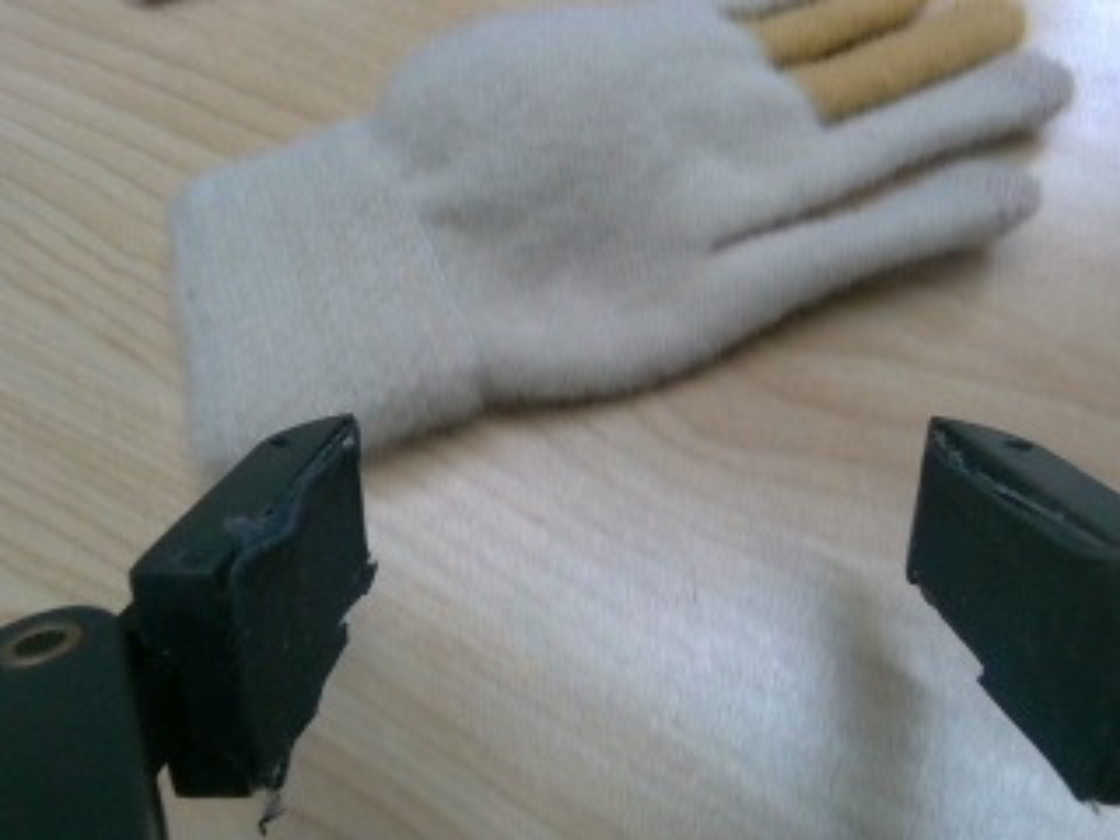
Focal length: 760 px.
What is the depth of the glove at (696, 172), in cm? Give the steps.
True size ≈ 20.0 cm
Edge pixels: (176, 293), (1070, 86)
Apparent size = √((1070 - 176)² + (293 - 86)²) = 918 px
Depth = focal length × true size / apparent size = 760 × 20.0 / 918 = 16.6 cm
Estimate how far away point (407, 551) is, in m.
0.13
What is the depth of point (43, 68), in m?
0.22
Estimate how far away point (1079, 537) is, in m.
0.07
